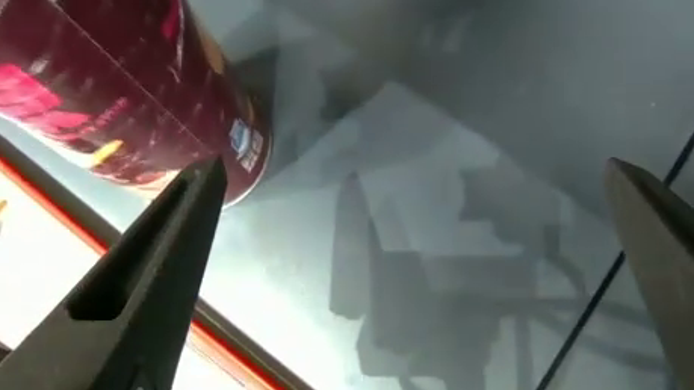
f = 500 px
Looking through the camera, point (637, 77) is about 25.1 cm away.
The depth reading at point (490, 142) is 24.5 cm.
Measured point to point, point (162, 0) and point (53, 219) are 16.4 cm apart.
